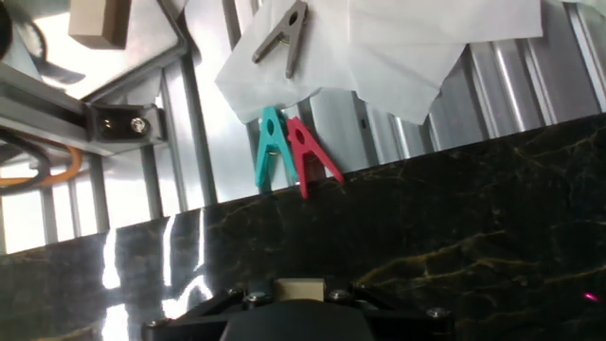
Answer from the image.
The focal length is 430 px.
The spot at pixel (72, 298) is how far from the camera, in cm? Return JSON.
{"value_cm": 30.4}
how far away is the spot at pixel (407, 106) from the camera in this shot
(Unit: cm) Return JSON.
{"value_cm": 30.0}
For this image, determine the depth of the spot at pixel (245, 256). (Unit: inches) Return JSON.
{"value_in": 11.6}
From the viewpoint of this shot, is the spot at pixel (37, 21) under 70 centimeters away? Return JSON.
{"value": true}
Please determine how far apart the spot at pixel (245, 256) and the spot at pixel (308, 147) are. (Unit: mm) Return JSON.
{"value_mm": 87}
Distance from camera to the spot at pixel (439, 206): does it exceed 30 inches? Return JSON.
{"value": false}
